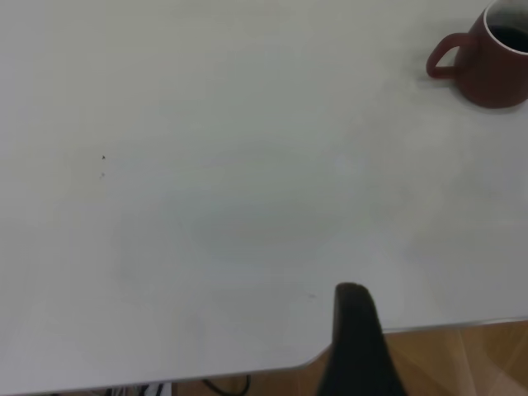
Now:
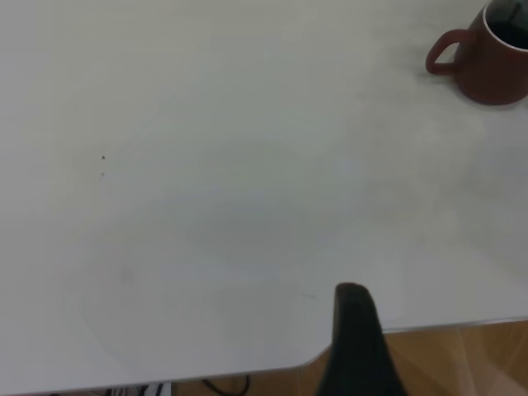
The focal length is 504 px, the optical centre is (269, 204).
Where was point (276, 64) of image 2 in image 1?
[278, 67]
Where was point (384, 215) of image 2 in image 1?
[385, 217]
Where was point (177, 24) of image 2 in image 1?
[180, 26]
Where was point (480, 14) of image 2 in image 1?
[481, 17]
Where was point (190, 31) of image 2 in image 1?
[193, 33]
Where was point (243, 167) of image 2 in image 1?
[245, 169]
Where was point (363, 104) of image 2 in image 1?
[364, 106]
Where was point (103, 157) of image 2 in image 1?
[103, 158]
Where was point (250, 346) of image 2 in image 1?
[251, 346]
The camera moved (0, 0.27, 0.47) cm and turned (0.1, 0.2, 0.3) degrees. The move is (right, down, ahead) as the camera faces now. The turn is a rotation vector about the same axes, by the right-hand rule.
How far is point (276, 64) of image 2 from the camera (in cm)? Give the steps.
Match in image 1: (278, 67)
Lens distortion: small
Corrected for the turn = (278, 67) rotated by (-0.1, -0.2, -0.3) degrees = (276, 68)
Disparity in y = 68 - 64 = 4 px, too small to triangulate
Depth by eye ≈ 57.6 cm
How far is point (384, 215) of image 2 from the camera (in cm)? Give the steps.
Match in image 1: (385, 217)
Lens distortion: small
Corrected for the turn = (385, 217) rotated by (-0.1, -0.2, -0.3) degrees = (383, 217)
Disparity in y = 217 - 215 = 2 px, too small to triangulate
Depth by eye ≈ 49.3 cm
